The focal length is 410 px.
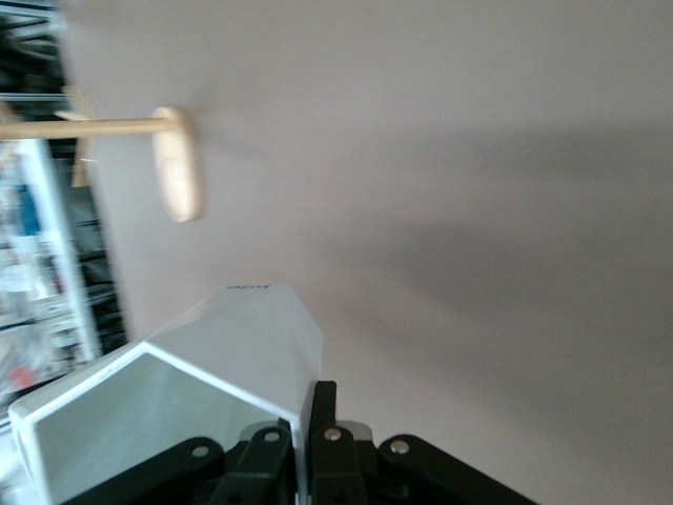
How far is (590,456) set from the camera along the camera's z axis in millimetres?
332

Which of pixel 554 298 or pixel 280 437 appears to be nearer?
pixel 280 437

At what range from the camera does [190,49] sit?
63.0 cm

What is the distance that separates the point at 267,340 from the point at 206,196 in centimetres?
60.8

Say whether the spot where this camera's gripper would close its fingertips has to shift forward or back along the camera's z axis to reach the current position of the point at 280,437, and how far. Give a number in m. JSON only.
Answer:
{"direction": "back", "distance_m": 0.047}

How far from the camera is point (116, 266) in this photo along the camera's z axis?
52.15 inches

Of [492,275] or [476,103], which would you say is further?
[492,275]

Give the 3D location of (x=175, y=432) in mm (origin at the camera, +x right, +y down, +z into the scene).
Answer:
(-69, 75, 169)

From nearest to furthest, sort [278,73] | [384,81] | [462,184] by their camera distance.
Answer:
1. [462,184]
2. [384,81]
3. [278,73]

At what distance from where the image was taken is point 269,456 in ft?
0.353

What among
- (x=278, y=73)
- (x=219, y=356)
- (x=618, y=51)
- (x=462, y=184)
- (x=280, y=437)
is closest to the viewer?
(x=280, y=437)

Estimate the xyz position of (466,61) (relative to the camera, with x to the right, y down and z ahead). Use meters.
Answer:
(0.101, -0.153, 0.321)

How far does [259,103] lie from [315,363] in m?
0.439

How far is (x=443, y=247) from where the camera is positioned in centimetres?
38.4

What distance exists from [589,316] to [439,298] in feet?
0.442

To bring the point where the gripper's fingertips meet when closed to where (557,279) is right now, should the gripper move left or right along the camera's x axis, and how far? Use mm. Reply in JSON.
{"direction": "right", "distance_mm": 180}

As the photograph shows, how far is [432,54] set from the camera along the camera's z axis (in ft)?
1.115

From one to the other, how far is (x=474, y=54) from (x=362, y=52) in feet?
0.397

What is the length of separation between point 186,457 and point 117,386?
68 mm

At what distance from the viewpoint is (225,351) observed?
151mm

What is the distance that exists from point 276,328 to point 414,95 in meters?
0.271

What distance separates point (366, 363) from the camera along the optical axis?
0.516m

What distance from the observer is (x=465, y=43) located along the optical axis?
0.317m

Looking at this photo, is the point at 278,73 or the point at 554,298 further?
the point at 278,73

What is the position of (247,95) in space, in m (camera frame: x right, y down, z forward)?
(-0.125, -0.216, 0.552)

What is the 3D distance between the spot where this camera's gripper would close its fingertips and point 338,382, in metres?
0.427

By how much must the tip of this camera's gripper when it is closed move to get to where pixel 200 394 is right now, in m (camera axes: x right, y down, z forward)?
(-0.051, 0.003, 0.017)
